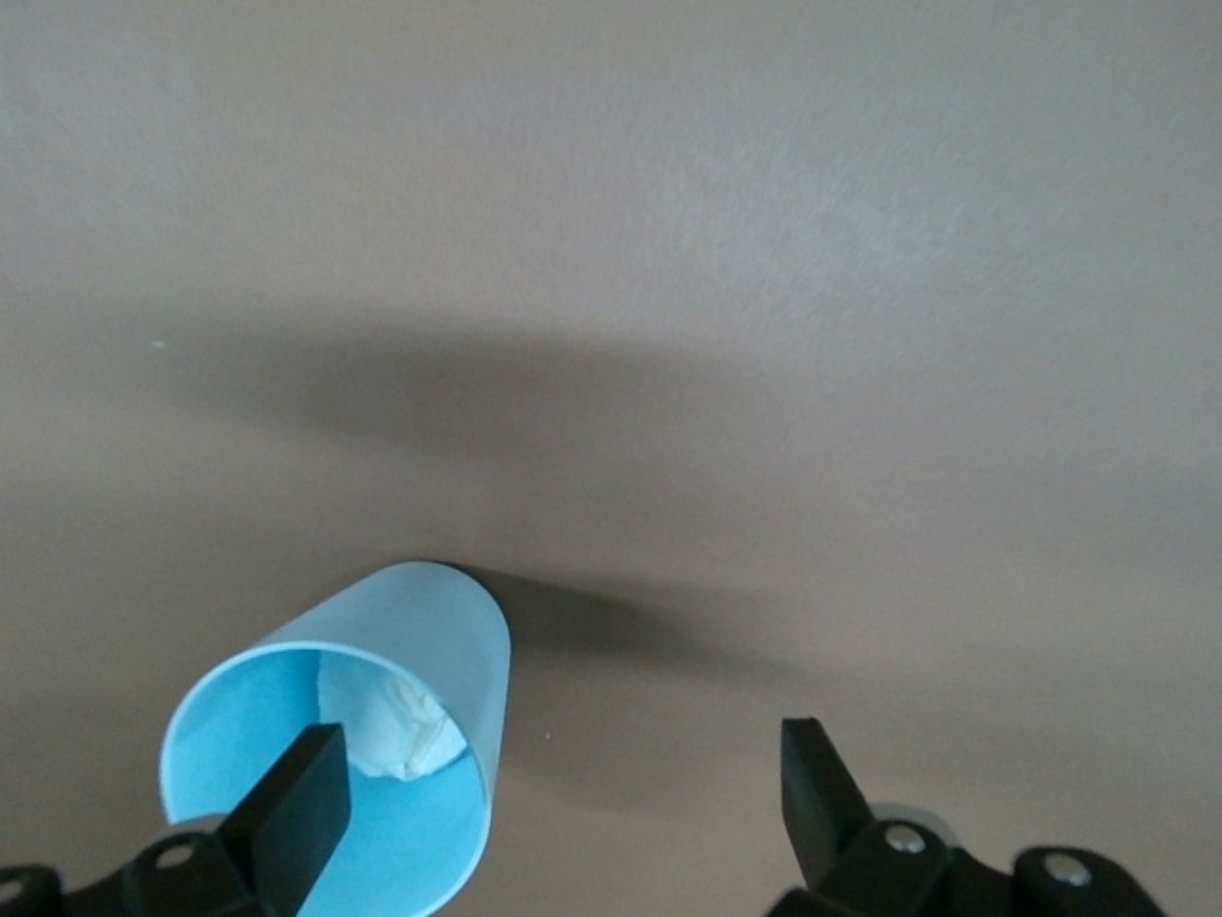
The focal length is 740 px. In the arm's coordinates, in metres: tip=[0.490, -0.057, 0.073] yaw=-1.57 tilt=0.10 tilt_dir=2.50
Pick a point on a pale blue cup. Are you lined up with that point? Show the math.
Pale blue cup: pixel (422, 621)
Where the gripper would land: (594, 599)
Error right in the picture ≈ -0.042 m
Error up in the picture ≈ 0.011 m (as if seen from straight overhead; perspective puts the point's pixel below the landing spot)
Picture right, in the arm's axes = (cos(yaw), sin(yaw)) = (cos(-1.57), sin(-1.57)) = (0.001, -1.000)
Picture up, in the arm's axes = (-sin(yaw), cos(yaw)) = (1.000, 0.001)
Move = error right * picture right + error up * picture up = -0.042 * (0.001, -1.000) + 0.011 * (1.000, 0.001) = (0.011, 0.042) m
Goal = tip + move = (0.490, -0.057) + (0.011, 0.042) = (0.501, -0.015) m
Length of the move = sqrt(0.011^2 + 0.042^2) = 0.043 m
Lined up (within 0.02 m)? 0.043 >= 0.02, so no
